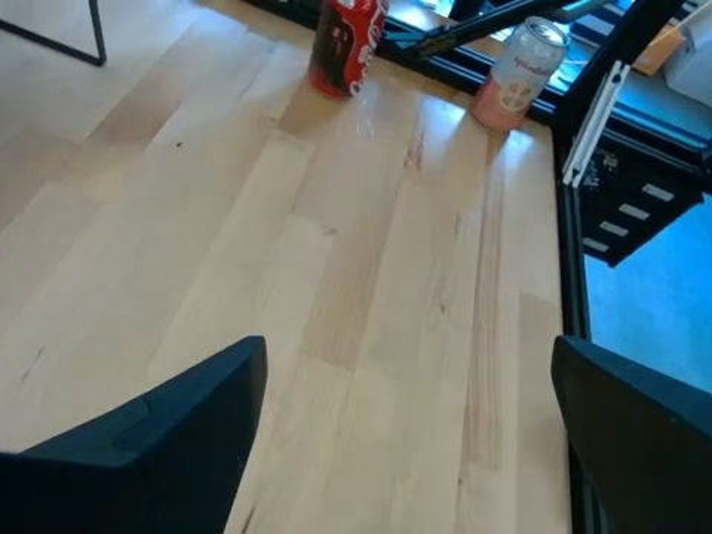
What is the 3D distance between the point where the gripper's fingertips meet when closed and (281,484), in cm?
24.4

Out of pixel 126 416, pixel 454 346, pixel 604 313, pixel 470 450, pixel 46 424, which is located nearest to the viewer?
pixel 126 416

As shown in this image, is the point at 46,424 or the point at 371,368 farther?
the point at 371,368

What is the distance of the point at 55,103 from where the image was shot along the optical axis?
43.4cm

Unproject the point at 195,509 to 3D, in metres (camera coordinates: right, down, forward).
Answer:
(-0.025, 0.037, 0.073)

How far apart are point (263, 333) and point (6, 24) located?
0.41m

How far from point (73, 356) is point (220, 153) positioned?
0.22 metres

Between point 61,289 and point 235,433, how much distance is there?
0.32 meters

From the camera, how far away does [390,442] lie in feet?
1.14

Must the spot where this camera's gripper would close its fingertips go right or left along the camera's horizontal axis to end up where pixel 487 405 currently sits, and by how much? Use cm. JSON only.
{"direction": "right", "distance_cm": 9.6}

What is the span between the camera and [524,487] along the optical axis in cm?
35.8

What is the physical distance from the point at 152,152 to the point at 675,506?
1.488 feet

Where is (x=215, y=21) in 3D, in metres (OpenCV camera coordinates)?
(-0.165, -0.290, 0.568)

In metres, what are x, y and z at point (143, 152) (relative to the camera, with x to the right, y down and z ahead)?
(-0.190, -0.103, 0.431)

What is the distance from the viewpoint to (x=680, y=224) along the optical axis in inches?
84.23

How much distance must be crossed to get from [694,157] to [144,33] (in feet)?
2.42

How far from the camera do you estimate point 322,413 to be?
13.62 inches

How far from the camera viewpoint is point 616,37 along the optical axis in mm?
553

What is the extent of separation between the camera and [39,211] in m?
0.37

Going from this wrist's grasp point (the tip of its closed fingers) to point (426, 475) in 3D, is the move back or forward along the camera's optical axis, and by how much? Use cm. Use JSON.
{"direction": "forward", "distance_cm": 23.2}

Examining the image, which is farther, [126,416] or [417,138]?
[417,138]

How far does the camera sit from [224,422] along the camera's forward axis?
83 millimetres

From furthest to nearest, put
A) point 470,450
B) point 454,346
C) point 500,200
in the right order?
point 500,200 → point 454,346 → point 470,450

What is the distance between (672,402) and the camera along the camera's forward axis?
0.07 meters

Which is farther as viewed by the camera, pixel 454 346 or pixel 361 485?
pixel 454 346

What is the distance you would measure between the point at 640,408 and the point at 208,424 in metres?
0.07

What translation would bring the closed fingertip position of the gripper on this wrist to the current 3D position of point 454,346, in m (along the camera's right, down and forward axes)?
(0.073, 0.048, 0.300)
